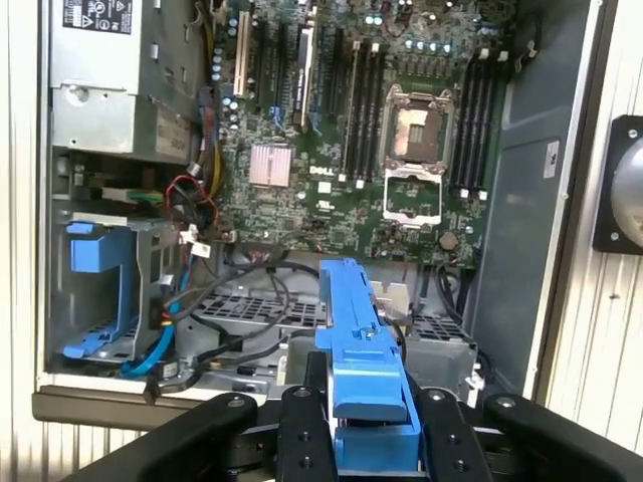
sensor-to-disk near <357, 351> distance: 114 mm
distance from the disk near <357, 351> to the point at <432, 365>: 297 mm
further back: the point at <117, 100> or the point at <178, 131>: the point at <178, 131>
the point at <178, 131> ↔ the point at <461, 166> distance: 301 mm
